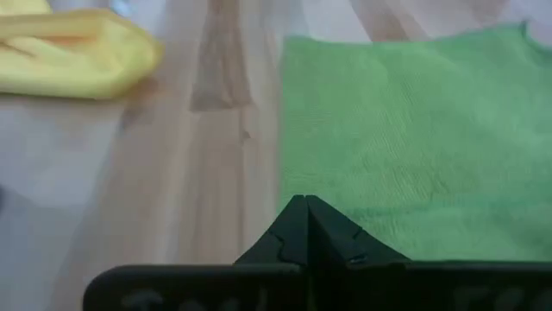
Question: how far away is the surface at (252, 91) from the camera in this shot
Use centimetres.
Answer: It's 18.2 centimetres away.

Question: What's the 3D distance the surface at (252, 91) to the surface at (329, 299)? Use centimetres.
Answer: The distance is about 13.8 centimetres.

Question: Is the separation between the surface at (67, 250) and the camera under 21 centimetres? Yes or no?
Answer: yes

